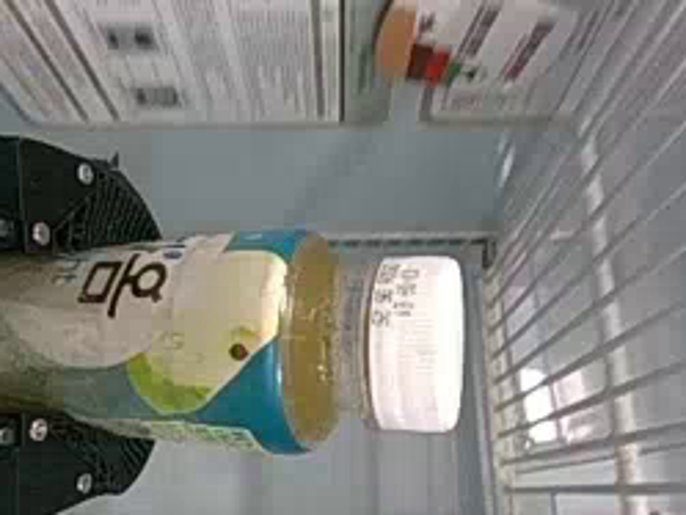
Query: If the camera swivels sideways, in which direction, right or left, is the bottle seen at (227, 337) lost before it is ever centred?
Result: right
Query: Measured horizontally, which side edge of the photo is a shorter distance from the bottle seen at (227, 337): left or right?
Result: left
